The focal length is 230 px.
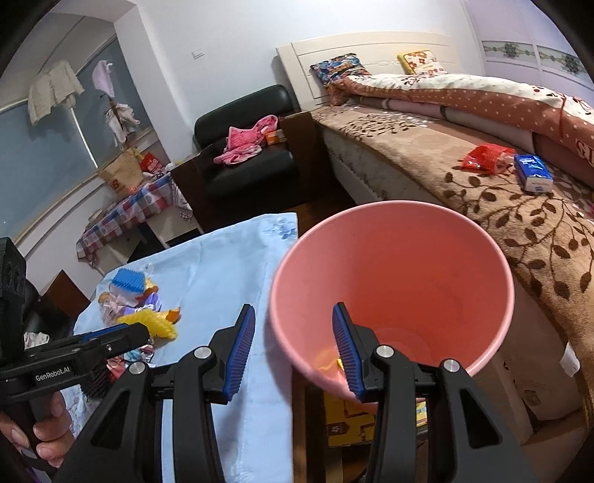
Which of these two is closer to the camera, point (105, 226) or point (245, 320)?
point (245, 320)

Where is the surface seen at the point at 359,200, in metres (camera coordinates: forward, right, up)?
(0.956, 0.278, 0.228)

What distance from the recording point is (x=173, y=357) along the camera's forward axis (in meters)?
0.23

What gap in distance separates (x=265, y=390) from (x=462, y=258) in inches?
9.58

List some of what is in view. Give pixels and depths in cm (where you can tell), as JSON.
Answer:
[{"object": "red packet", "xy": [486, 156]}, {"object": "blue tissue pack", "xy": [535, 173]}, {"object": "bed", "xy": [483, 193], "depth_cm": 24.1}, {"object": "pink bucket", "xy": [394, 282], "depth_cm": 30.1}]

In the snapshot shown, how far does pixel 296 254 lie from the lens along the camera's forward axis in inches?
9.52

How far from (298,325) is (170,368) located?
0.501 ft

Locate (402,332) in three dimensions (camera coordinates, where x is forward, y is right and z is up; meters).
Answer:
(0.318, 0.170, -0.126)

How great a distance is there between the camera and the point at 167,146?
63.80 inches

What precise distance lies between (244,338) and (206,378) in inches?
1.29

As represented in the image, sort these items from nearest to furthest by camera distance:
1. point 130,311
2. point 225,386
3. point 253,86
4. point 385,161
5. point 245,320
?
point 225,386 < point 245,320 < point 130,311 < point 385,161 < point 253,86

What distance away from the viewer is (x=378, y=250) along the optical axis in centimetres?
28.0

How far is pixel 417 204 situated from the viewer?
234 millimetres

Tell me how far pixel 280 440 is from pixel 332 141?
3.736 ft

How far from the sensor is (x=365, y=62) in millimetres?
1281

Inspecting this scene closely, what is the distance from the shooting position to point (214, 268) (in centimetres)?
33.3

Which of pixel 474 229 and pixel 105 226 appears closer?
pixel 474 229

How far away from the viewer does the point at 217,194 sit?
127.7cm
